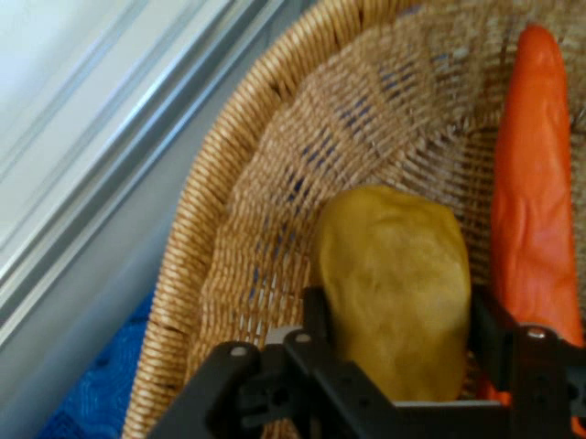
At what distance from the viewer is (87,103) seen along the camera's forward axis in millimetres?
328

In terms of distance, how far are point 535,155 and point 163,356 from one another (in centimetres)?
15.5

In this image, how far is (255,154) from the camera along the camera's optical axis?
21.5cm

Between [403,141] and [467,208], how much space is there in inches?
1.61

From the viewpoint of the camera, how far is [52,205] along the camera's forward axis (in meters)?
0.32

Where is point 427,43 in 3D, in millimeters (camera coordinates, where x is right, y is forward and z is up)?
(54, 227, 72)

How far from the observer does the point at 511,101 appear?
221mm

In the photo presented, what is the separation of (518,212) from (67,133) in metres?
0.25

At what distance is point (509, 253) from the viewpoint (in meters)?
0.21

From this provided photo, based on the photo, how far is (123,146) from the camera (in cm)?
32.9

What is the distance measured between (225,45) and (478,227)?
0.630 ft

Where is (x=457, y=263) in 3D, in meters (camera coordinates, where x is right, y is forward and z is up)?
(0.050, 0.170, -0.014)

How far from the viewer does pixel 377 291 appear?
0.549ft

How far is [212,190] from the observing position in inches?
7.93

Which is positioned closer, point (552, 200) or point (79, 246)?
point (552, 200)

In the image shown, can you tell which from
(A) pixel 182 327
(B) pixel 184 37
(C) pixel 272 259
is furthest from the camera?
(B) pixel 184 37

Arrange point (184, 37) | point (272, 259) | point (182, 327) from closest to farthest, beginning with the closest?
point (182, 327) → point (272, 259) → point (184, 37)

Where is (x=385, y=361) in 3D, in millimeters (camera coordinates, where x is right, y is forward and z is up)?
(27, 162, -42)

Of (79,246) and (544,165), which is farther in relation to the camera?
(79,246)

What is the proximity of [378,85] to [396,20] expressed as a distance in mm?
27

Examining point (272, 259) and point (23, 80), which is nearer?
point (272, 259)

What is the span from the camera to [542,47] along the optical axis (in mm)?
216

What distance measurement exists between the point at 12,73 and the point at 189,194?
0.21 meters
